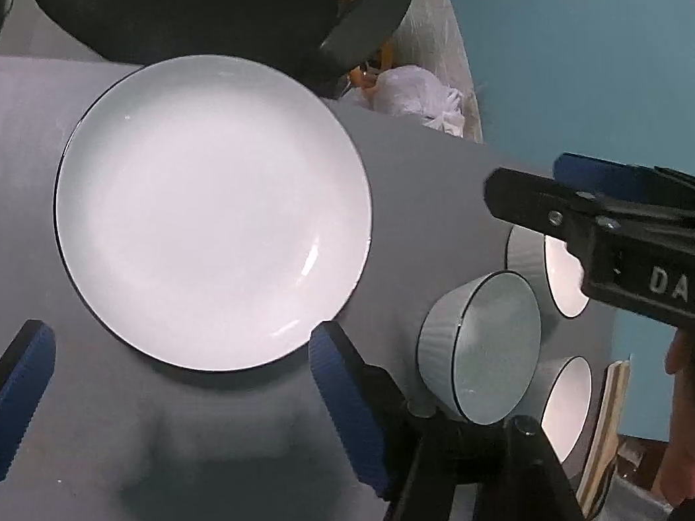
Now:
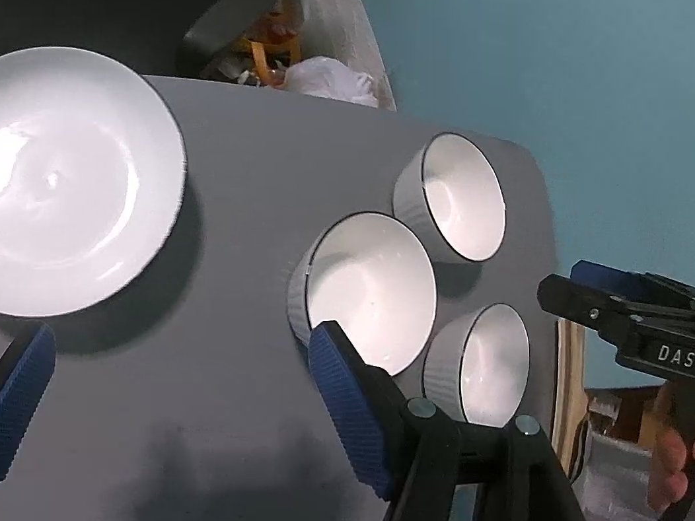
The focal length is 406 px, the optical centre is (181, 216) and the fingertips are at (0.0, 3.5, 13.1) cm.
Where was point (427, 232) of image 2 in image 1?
[541, 289]
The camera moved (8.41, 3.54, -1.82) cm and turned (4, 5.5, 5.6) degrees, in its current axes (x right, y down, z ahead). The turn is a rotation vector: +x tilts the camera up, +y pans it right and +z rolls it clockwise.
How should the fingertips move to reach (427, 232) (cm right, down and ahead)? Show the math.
Same point in image 1: (541, 289)
Lens distortion: too large to triangulate
Estimated depth ~ 26.9 cm
Right of the camera ~ 18.7 cm
Down from the camera ~ 1.2 cm
Offset = (right, down, depth) - fingertips = (18.7, 1.2, 26.9) - (0.0, 3.5, 13.1) = (18.7, -2.3, 13.8) cm
Is that point where the fingertips would close? no
